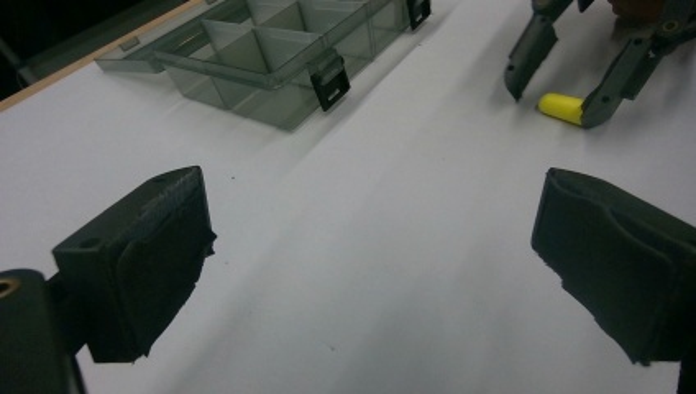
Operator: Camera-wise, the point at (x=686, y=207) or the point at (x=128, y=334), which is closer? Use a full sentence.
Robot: Between the point at (x=686, y=207) and the point at (x=128, y=334), the one closer to the camera is the point at (x=128, y=334).
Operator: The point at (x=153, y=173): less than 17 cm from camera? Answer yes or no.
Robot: no
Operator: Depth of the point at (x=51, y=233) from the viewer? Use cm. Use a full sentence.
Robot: From the lens, the point at (x=51, y=233) is about 20.3 cm away.
